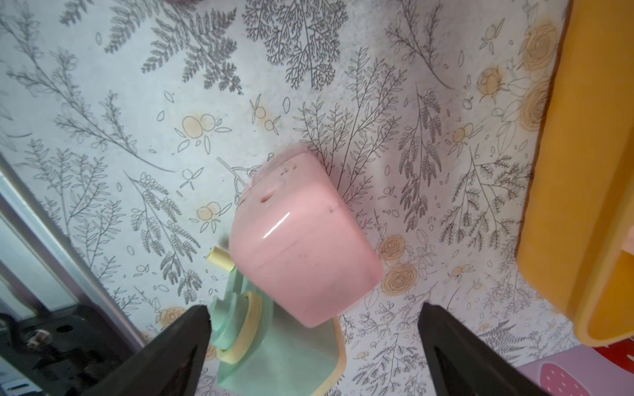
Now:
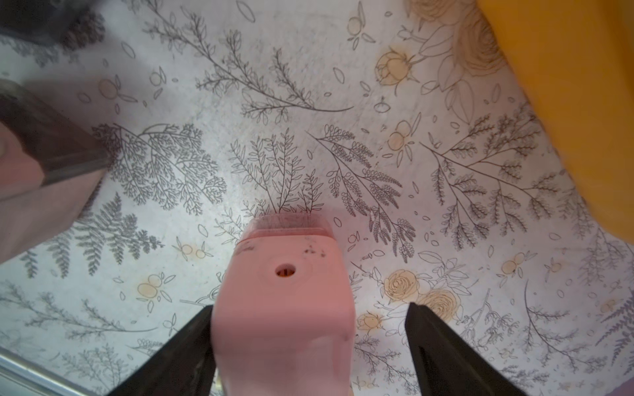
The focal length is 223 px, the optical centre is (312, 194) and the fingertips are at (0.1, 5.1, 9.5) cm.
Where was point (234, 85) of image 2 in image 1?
[396, 3]
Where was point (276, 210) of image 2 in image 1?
[354, 129]
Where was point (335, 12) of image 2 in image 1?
[488, 12]
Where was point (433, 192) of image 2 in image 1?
[453, 189]
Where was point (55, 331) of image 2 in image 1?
[46, 105]
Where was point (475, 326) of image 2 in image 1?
[413, 305]
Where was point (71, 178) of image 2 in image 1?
out of view
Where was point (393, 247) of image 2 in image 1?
[407, 215]
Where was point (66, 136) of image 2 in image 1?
out of view
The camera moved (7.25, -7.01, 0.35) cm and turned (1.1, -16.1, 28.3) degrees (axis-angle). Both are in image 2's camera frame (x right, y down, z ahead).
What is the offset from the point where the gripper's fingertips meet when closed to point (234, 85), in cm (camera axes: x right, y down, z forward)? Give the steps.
In image 1: (396, 3)
Lens distortion: small
Without the rotation = (396, 3) rotated by (-1.1, 16.1, -28.3) degrees = (357, -40)
Parallax in y = -40 − 85 = -125 px
Pixels from centre = -40 − 194 = -234 px
Depth = (focal length × move down − pixels from centre × move ahead) ÷ parallax = (223 × (-7.01) − (-234) × 0.35) ÷ (-125) = (-1563.23 − (-81.9)) ÷ (-125) = -1481.33 ÷ (-125) = 11.9 cm
Right of the camera ≈ -4.2 cm
Down from the camera ≈ -5.4 cm
Offset = (right, down, depth) − fingertips = (-4.2, -5.4, 11.9) − (0.1, 5.1, 9.5) = (-4.3, -10.5, 2.4) cm
Is that point where the fingertips would close? no
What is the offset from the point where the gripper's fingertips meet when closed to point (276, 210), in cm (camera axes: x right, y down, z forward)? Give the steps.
In image 1: (354, 129)
Lens distortion: small
Without the rotation = (354, 129) rotated by (-1.1, 16.1, -28.3) degrees = (382, 100)
Parallax in y = 100 − 210 = -110 px
Pixels from centre = 100 − 194 = -94 px
Depth = (focal length × move down − pixels from centre × move ahead) ÷ parallax = (223 × (-7.01) − (-94) × 0.35) ÷ (-110) = (-1563.23 − (-32.9)) ÷ (-110) = -1530.33 ÷ (-110) = 13.9 cm
Right of the camera = (x − centre x) × depth ÷ focal length = (276 − 312) × 13.9 ÷ 223 = -2.2 cm
Down from the camera = (y − centre y) × depth ÷ focal length = (210 − 194) × 13.9 ÷ 223 = 1.0 cm
Offset = (right, down, depth) − fingertips = (-2.2, 1.0, 13.9) − (0.1, 5.1, 9.5) = (-2.3, -4.1, 4.4) cm
Is that point where the fingertips would close? no
